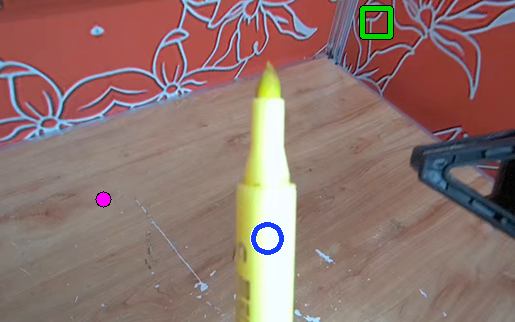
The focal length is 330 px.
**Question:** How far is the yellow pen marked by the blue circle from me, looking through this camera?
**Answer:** About 3.0 in

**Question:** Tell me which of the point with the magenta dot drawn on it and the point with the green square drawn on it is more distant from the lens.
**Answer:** The point with the green square drawn on it

